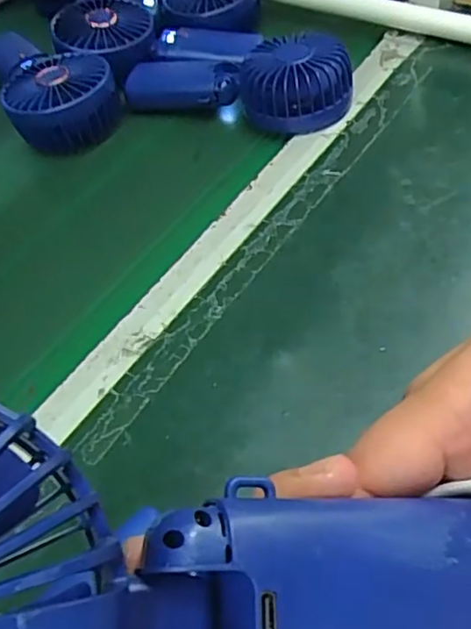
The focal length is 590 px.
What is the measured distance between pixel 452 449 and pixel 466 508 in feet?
0.046

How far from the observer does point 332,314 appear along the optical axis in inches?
13.85

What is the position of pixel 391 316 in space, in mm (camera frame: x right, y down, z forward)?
(92, 1, 346)

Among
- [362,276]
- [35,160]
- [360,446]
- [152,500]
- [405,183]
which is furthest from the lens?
[35,160]

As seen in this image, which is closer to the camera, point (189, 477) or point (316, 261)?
point (189, 477)

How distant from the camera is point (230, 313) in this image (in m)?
0.355

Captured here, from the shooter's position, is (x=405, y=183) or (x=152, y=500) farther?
(x=405, y=183)

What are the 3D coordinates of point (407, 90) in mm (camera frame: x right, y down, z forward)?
(136, -175, 471)

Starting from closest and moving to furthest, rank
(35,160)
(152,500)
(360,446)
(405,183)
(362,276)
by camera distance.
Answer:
1. (360,446)
2. (152,500)
3. (362,276)
4. (405,183)
5. (35,160)

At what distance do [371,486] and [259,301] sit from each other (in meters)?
0.220

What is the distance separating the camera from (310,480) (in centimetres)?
13.6

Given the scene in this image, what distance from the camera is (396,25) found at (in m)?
0.530

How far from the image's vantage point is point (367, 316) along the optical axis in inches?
13.69

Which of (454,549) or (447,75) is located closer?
(454,549)

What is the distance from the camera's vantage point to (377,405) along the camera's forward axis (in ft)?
1.015

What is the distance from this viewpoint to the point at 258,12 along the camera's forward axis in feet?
1.830

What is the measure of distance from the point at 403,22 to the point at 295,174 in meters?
0.203

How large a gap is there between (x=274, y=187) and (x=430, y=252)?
0.406ft

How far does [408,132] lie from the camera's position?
0.440 meters

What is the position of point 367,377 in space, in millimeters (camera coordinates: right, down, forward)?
(73, 35, 322)

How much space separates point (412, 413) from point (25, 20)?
24.08 inches

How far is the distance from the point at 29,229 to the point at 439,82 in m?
0.339

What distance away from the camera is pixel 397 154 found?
1.389ft
